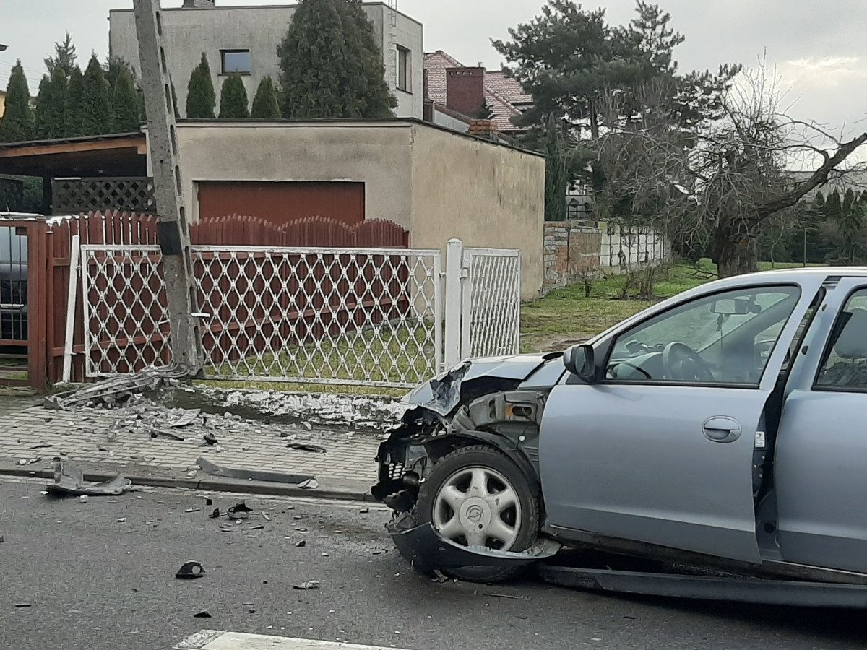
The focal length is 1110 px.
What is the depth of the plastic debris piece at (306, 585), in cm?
552.3
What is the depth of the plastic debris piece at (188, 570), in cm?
568.0
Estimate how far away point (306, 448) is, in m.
9.125
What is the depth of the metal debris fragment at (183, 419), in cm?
995.3
